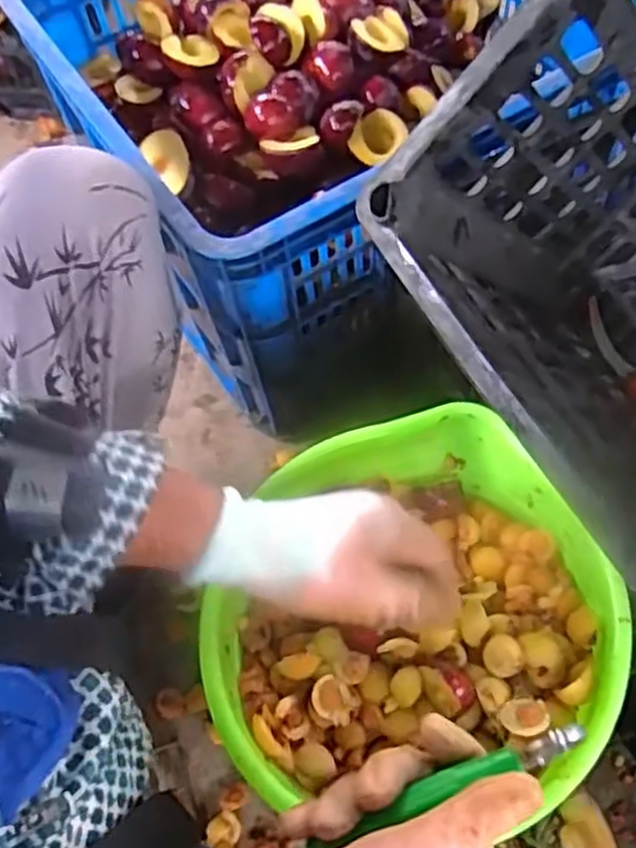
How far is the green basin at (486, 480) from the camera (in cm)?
50.5
